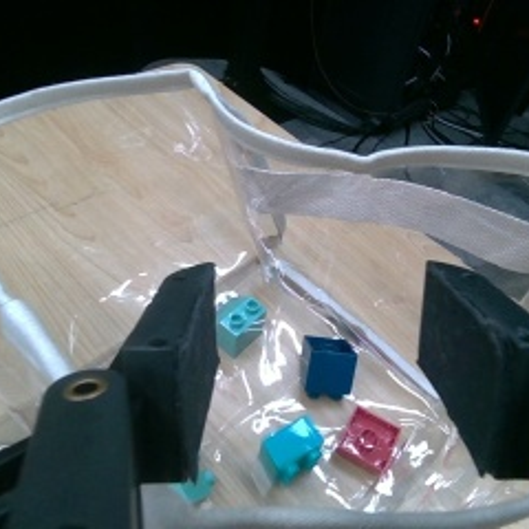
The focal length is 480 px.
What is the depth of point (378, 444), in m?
0.300
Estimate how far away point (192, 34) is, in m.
1.548
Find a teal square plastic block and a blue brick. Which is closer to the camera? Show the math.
Teal square plastic block: pixel (292, 446), depth ≈ 27.7 cm
Blue brick: pixel (329, 358), depth ≈ 31.0 cm
Compare the depths: 27.7 < 31.0
Closer to the camera: teal square plastic block
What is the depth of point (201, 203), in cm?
42.8
